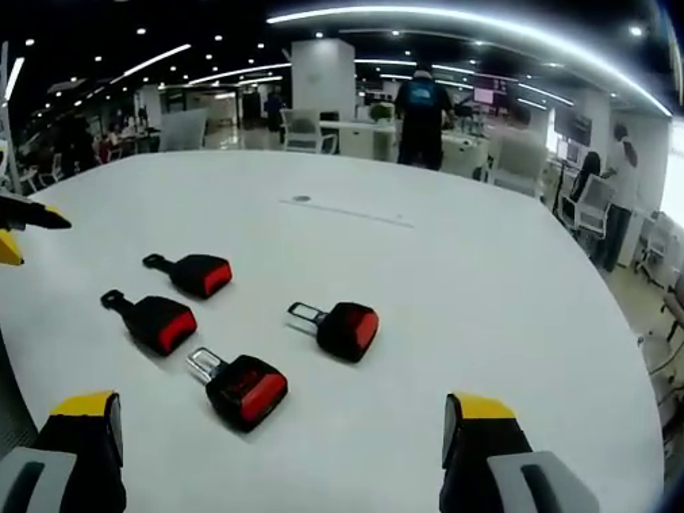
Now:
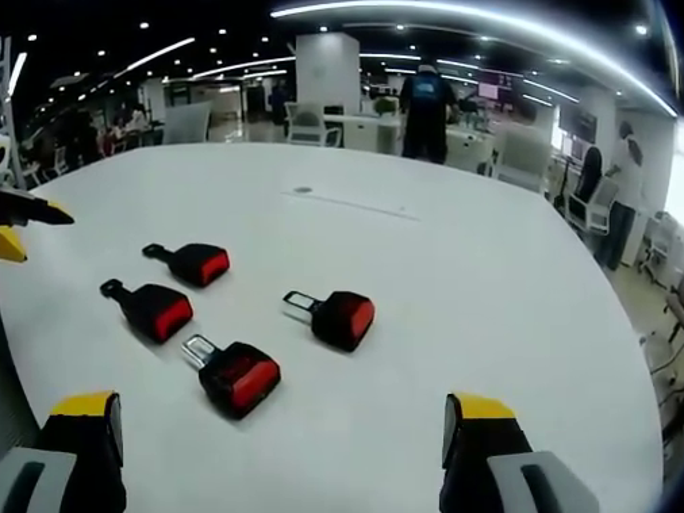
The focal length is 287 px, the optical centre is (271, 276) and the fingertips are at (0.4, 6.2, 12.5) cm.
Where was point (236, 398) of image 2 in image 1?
[244, 412]
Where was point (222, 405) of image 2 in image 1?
[229, 417]
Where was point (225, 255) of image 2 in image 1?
[227, 266]
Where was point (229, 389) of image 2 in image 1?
[237, 403]
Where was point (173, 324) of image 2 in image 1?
[177, 336]
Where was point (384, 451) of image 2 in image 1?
[390, 460]
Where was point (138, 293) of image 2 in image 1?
[140, 304]
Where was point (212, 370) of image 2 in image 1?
[220, 384]
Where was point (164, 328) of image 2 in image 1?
[168, 340]
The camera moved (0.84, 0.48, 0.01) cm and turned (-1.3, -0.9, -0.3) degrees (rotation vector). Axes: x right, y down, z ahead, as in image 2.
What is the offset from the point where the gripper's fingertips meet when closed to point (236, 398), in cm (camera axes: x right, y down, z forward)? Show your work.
Same point in image 1: (244, 412)
Lens distortion: small
With the camera's turn undone = (244, 412) rotated by (1.3, 0.9, 0.3) degrees = (248, 404)
Disparity in x = 248 - 236 = 12 px
Pixels from centre = 248 - 271 = -23 px
Depth = (focal length * move right - pixels from centre * move ahead) / disparity = (287 * 0.84 - (-23) * 0.01) / 12 = (241.08 - (-0.23)) / 12 = 241.31 / 12 = 20.1 cm
Right of the camera ≈ -2.7 cm
Down from the camera ≈ 9.2 cm
Offset = (right, down, depth) - fingertips = (-2.7, 9.2, 20.1) - (0.4, 6.2, 12.5) = (-3.1, 3.0, 7.6) cm
Is that point where the fingertips would close? no
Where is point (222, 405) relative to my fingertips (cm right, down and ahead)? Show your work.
Same point in image 1: (229, 417)
Lens distortion: too large to triangulate
Depth by eye ≈ 20.2 cm
Right of the camera ≈ -3.8 cm
Down from the camera ≈ 9.9 cm
Offset = (right, down, depth) - fingertips = (-3.8, 9.9, 20.2) - (0.4, 6.2, 12.5) = (-4.2, 3.7, 7.7) cm
Is that point where the fingertips would close? no
